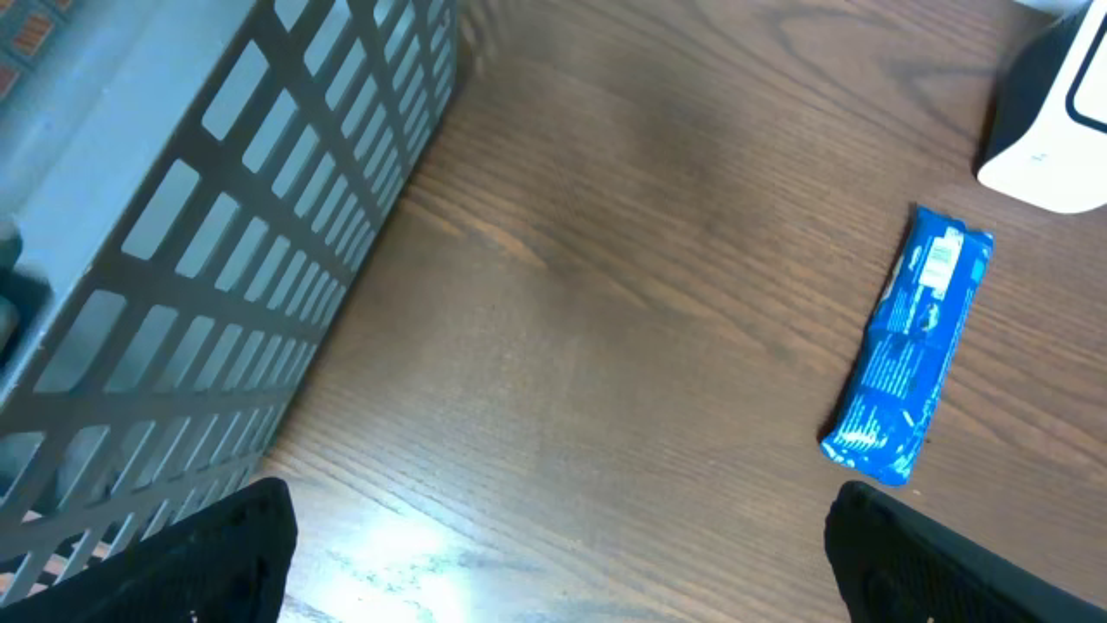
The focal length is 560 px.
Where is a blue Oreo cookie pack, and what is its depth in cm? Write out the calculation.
Location: (912, 334)
Endpoints: (861, 470), (959, 222)
Size in pixels = sqrt((959 - 861)**2 + (470 - 222)**2) = 267 px
Real size ~ 18.3 cm
Depth = focal length * real size / size in pixels = 560 * 18.3 / 267 = 38.4 cm
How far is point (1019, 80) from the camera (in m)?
0.412
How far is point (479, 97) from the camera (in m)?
0.402
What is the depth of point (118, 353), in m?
0.144
